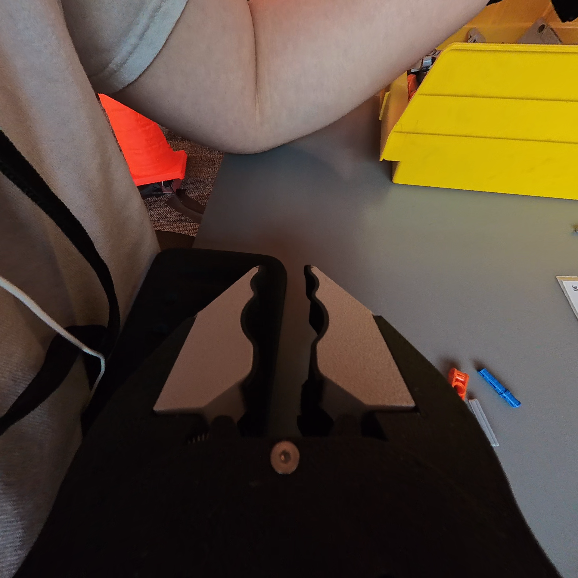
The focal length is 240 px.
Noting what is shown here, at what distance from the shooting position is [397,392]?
67 millimetres

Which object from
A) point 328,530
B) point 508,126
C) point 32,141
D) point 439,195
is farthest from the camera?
point 439,195

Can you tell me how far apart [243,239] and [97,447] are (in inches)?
6.71

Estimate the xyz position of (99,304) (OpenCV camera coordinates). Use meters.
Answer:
(-0.113, 0.009, 0.145)

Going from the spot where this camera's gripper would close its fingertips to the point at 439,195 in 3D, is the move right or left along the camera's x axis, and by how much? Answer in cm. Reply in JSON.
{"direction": "right", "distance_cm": 13.8}

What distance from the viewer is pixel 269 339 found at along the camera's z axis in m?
0.153

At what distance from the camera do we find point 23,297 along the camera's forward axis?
0.096 m

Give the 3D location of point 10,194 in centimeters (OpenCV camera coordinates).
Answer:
(-11.3, -3.9, 9.8)

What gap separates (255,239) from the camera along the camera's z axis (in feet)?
0.675

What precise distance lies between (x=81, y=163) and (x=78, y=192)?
1.6cm

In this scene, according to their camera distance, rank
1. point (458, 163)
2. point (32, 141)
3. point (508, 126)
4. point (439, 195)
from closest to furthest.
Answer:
point (32, 141) → point (508, 126) → point (458, 163) → point (439, 195)

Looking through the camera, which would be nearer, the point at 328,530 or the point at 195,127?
the point at 328,530

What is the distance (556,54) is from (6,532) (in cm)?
33.2

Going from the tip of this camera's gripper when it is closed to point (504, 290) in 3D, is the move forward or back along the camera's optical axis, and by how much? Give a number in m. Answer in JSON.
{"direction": "forward", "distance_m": 0.022}

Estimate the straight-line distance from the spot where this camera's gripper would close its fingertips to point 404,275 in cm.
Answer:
9.5

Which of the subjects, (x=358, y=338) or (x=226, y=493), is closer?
(x=226, y=493)

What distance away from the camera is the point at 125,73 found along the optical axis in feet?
0.541

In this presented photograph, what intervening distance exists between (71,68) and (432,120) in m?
0.214

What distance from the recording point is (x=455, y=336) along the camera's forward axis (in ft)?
0.532

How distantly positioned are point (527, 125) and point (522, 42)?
0.607 feet

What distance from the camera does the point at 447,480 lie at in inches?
1.84

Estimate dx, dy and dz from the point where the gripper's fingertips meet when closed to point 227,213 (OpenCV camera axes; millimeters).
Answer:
(-55, -55, 67)

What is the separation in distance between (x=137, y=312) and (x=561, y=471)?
0.257 metres

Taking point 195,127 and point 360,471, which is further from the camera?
point 195,127

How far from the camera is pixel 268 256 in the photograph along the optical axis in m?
0.179

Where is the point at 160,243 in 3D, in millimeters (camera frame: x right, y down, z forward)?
(-162, -57, 306)

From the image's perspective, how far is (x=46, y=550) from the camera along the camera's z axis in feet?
0.137
